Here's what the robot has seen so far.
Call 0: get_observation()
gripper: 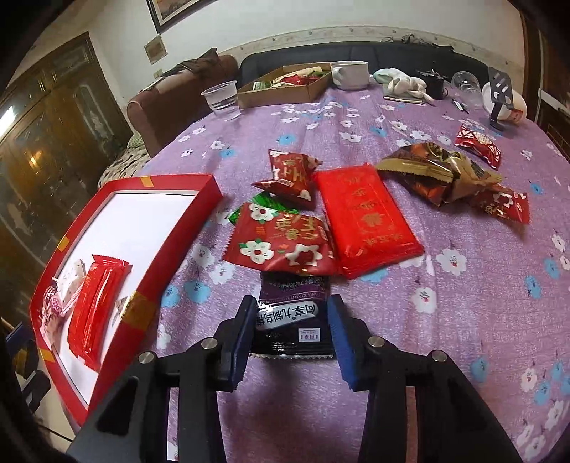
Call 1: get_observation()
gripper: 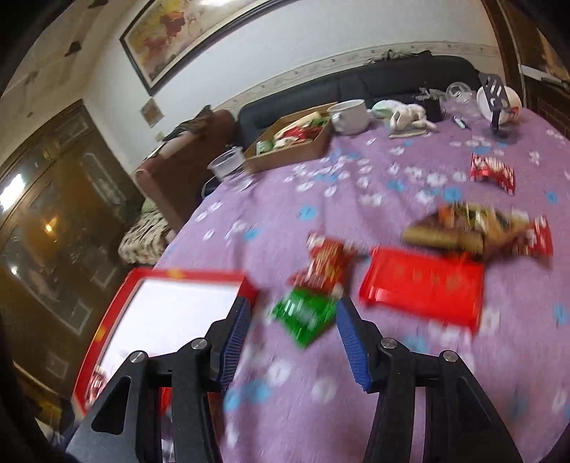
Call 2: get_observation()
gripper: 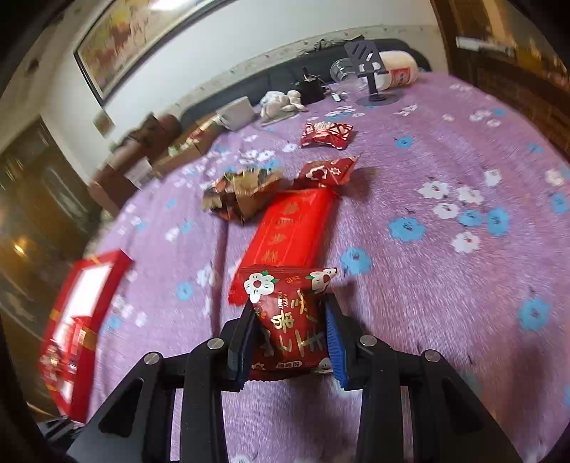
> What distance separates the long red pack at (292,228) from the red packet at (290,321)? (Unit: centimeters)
7.5 centimeters
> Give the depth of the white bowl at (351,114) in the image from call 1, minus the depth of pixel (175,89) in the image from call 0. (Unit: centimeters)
-57.1 centimeters
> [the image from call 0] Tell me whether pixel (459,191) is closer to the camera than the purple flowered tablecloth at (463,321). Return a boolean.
False
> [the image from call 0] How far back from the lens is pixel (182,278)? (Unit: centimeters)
14.8 centimeters
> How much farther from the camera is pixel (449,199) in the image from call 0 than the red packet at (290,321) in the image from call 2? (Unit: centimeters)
3.9 centimeters
